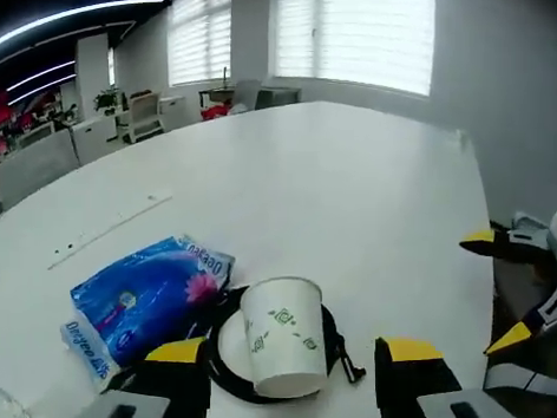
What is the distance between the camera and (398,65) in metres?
1.67

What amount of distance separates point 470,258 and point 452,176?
385mm

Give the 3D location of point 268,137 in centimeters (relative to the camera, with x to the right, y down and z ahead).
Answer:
(-3.7, -24.9, 84.7)

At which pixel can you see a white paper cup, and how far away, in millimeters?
(283, 333), 158 millimeters

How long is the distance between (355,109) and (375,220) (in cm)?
137.7

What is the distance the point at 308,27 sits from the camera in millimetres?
1979

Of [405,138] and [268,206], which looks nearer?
[268,206]

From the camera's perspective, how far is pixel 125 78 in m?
4.46

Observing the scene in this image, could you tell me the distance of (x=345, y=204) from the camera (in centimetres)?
44.9

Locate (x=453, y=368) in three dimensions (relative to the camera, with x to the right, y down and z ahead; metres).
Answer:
(0.177, 0.162, 0.168)

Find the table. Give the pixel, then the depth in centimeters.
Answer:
(315, 174), 56.8 centimeters

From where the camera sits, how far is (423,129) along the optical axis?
1.15 m

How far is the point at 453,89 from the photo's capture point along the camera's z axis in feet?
4.68

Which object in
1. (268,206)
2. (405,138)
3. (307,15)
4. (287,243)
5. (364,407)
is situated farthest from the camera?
(307,15)

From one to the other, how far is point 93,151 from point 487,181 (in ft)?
13.34

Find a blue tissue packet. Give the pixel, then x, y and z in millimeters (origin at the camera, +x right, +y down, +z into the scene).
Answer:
(143,298), at (-128, 80, 198)

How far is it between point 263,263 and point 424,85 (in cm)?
206.0

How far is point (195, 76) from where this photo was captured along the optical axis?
3.21m

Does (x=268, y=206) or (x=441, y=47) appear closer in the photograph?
(x=268, y=206)

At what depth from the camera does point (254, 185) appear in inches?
20.48
